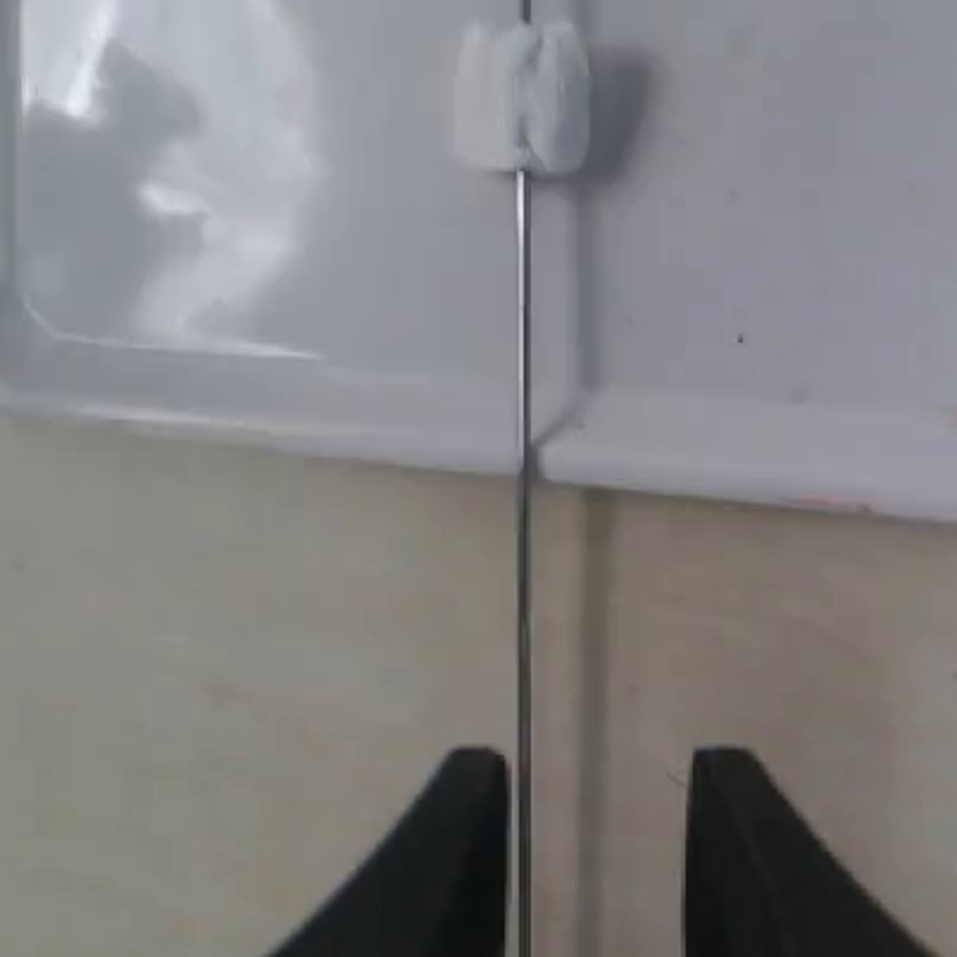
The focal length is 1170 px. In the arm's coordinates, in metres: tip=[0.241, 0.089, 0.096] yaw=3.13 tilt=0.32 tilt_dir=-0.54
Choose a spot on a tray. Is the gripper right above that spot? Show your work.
Tray: at (939, 260)
Going straight down, the gripper lands at: (752, 589)
Offset right in the image ~ 0.028 m
Offset up in the image ~ 0.061 m
Image right, in the arm's axes = (cos(yaw), sin(yaw)) = (cos(3.13), sin(3.13)) = (-1.000, 0.012)
Image up, in the arm's axes = (-sin(yaw), cos(yaw)) = (-0.012, -1.000)
Move = offset right * image right + offset up * image up = 0.028 * (-1.000, 0.012) + 0.061 * (-0.012, -1.000) = (-0.029, -0.061) m
Goal = tip + move = (0.241, 0.089) + (-0.029, -0.061) = (0.212, 0.028) m
Length of the move = sqrt((-0.029)**2 + (-0.061)**2) = 0.068 m
Lined up (within 0.02 m)? 0.068 >= 0.02, so no
